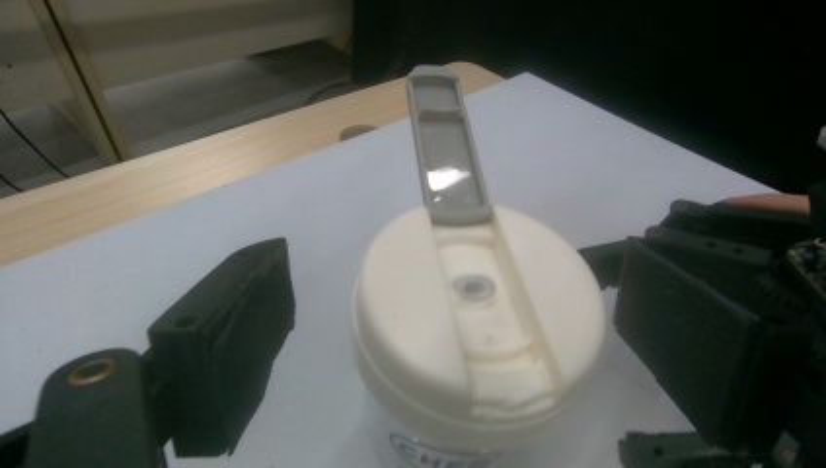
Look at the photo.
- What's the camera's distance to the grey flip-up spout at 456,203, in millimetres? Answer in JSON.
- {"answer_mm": 161}
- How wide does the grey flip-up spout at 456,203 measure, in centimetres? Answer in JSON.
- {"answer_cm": 2.3}
